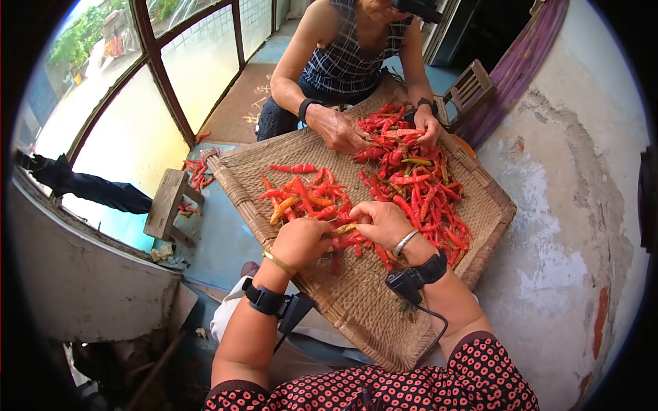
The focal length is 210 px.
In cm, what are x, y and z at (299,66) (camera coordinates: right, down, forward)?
(-9.3, -35.6, 47.7)

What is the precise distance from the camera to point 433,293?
0.278m

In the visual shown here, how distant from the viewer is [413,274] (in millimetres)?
289

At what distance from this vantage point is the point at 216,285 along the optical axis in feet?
2.325

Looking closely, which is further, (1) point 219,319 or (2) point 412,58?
(2) point 412,58

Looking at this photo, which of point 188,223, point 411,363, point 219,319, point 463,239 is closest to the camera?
point 411,363

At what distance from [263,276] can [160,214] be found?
0.607m

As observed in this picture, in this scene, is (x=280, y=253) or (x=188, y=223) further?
(x=188, y=223)

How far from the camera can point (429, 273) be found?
27.3 centimetres

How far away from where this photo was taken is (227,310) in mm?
317

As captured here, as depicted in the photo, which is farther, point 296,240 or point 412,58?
point 412,58

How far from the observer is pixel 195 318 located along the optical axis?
56.3 centimetres

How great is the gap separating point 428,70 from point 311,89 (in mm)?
1707

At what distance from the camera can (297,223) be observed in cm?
31.9

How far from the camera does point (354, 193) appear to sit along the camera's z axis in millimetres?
508

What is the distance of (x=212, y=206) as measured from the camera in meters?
0.814

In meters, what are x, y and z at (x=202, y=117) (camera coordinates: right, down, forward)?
(-0.760, -0.475, 0.980)

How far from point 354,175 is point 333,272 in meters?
0.253

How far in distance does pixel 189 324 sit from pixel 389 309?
71.0cm

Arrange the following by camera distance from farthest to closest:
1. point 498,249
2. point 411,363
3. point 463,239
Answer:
point 498,249
point 463,239
point 411,363

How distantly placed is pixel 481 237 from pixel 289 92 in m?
0.666

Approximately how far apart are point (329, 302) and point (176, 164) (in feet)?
3.133

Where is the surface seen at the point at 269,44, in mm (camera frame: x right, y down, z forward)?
(-586, -1411, 1476)
